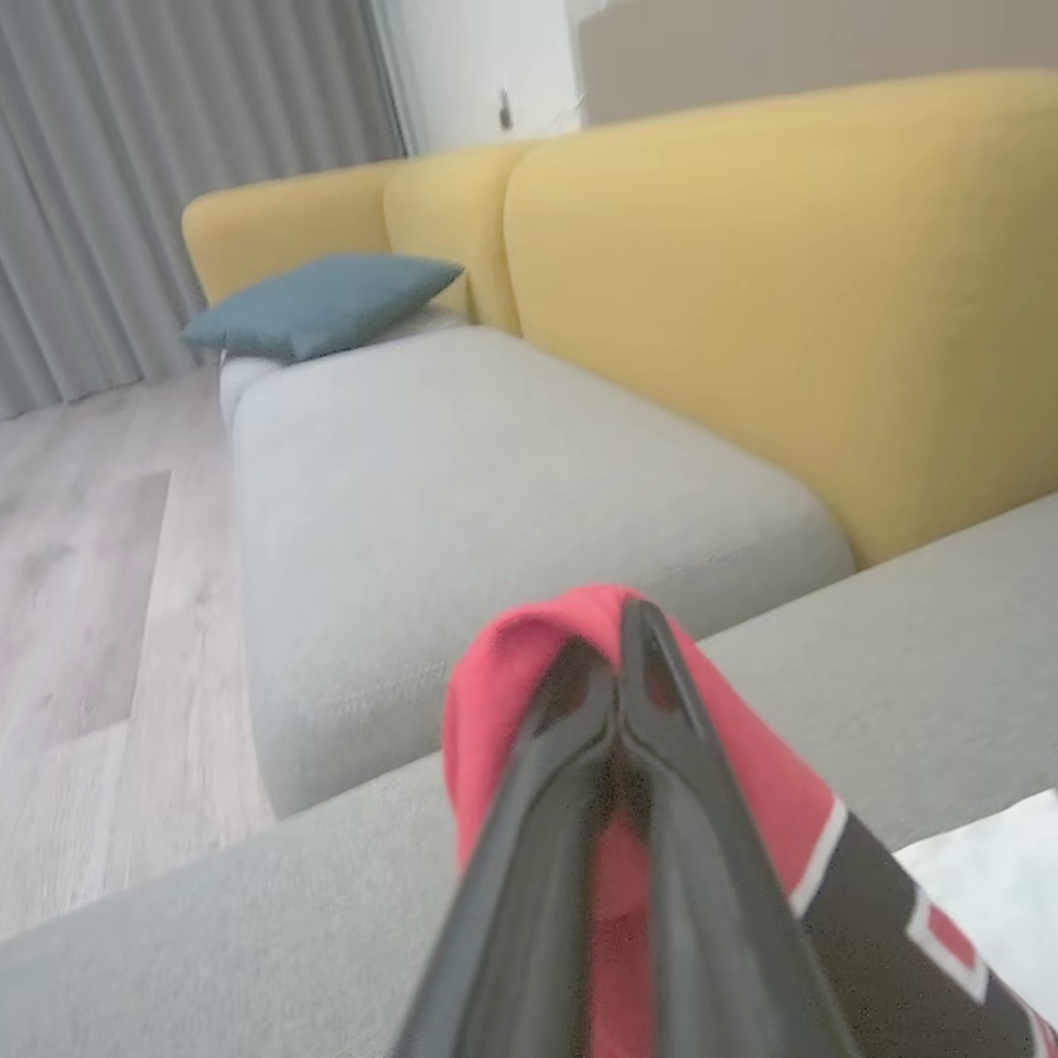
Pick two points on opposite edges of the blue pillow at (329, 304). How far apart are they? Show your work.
Actual span: about 52.5 cm
Edges: (220, 348), (442, 261)
Span in the image = sqrt((442 - 220)^2 + (348 - 261)^2) = 238 px
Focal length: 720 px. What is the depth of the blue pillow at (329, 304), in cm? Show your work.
Distance = focal length * actual span / span in the image = 720 * 52.5 / 238 = 158.8 cm
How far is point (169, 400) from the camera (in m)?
2.797
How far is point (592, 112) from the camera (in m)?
1.570
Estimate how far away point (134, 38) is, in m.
2.636
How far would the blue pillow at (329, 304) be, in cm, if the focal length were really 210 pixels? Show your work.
Distance = focal length * actual span / span in the image = 210 * 52.5 / 238 = 46.3 cm
